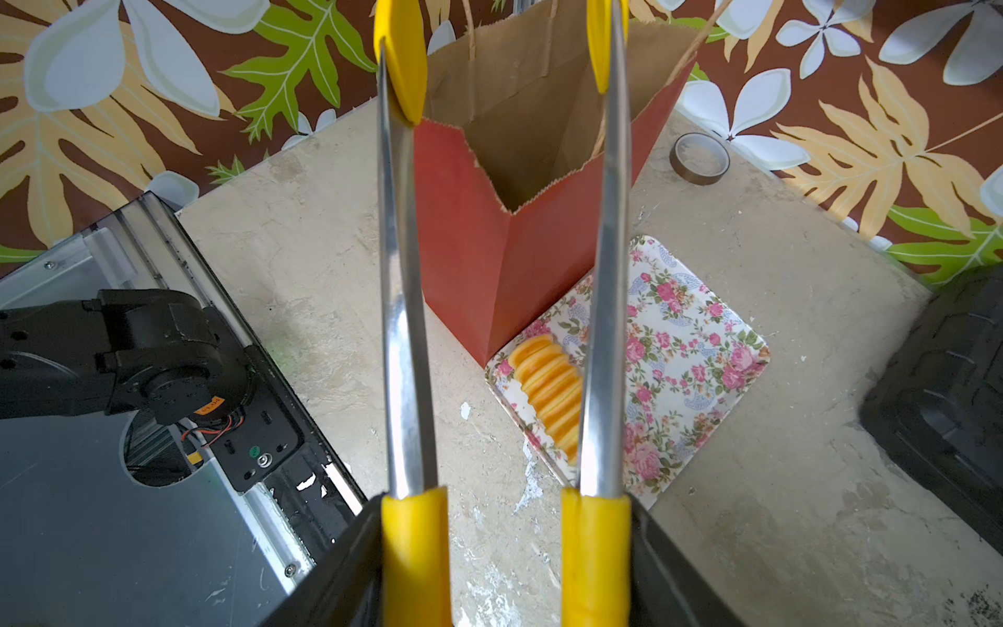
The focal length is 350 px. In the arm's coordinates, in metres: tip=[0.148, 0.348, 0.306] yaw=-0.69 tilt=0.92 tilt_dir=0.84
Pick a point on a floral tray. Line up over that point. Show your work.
Floral tray: at (695, 348)
Where the gripper would land: (485, 500)
Error right in the picture ≈ 0.254 m
Error up in the picture ≈ 0.157 m
Picture right, in the arm's axes = (cos(yaw), sin(yaw)) = (cos(-0.69), sin(-0.69)) = (0.771, -0.637)
Picture up, in the arm's axes = (-sin(yaw), cos(yaw)) = (0.637, 0.771)
Move = error right × picture right + error up × picture up = 0.254 × (0.771, -0.637) + 0.157 × (0.637, 0.771) = (0.296, -0.041) m
Target = tip + move = (0.148, 0.348) + (0.296, -0.041) = (0.444, 0.307) m
Distance to move = √(0.296² + (-0.041)²) = 0.299 m
Lined up before the move (within 0.02 m)? 0.299 ≥ 0.02, so no
